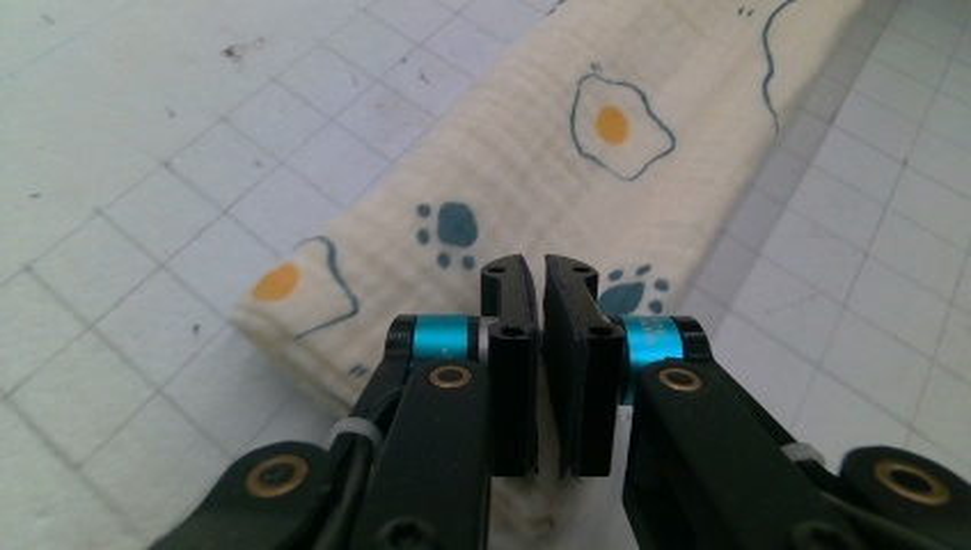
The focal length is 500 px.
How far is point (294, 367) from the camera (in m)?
0.107
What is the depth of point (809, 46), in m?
0.162
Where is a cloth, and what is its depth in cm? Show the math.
Pixel: (587, 161)
Edge pixels: (476, 85), (675, 303)
Span in pixels = sqrt((675 - 476)^2 + (303 - 85)^2) = 295 px
Physical span: about 7.4 cm
Depth = focal length * physical span / span in pixels = 500 * 7.4 / 295 = 12.5 cm
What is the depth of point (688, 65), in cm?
15.4
